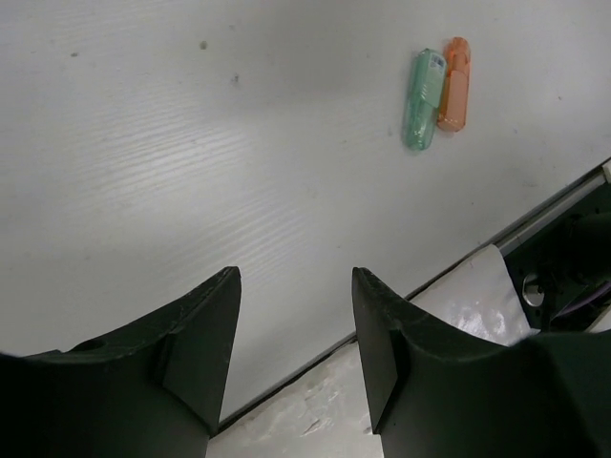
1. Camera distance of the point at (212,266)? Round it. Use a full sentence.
The estimated depth of the point at (212,266) from the camera is 9 in.
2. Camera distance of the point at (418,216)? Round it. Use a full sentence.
The estimated depth of the point at (418,216) from the camera is 11 in.
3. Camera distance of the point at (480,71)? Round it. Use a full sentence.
The estimated depth of the point at (480,71) from the camera is 13 in.
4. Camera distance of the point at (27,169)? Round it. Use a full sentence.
The estimated depth of the point at (27,169) from the camera is 7 in.
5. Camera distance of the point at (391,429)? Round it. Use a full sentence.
The estimated depth of the point at (391,429) from the camera is 3 in.
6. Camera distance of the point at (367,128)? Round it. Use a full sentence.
The estimated depth of the point at (367,128) from the camera is 11 in.
